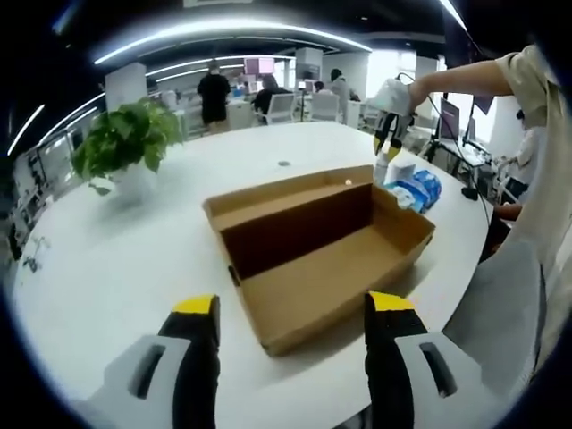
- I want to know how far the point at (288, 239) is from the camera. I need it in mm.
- 294 mm.
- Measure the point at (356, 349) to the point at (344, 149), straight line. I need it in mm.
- 726 mm
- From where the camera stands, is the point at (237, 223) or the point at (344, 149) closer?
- Looks like the point at (237, 223).
